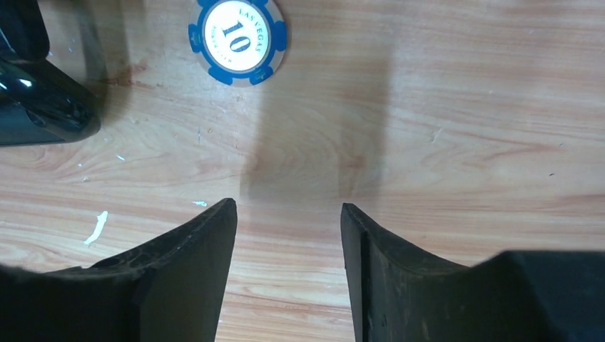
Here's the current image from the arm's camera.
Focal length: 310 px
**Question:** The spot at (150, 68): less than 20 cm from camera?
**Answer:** yes

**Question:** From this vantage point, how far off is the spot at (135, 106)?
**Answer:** Approximately 14.3 cm.

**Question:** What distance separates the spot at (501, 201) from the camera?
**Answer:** 15.0 cm from the camera.

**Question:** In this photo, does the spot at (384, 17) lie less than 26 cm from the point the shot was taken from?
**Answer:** yes

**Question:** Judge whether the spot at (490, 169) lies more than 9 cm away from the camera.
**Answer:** yes

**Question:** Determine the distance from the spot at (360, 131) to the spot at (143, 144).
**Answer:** Estimated: 10.7 cm.

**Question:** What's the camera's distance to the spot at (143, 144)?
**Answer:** Depth: 15.2 cm.

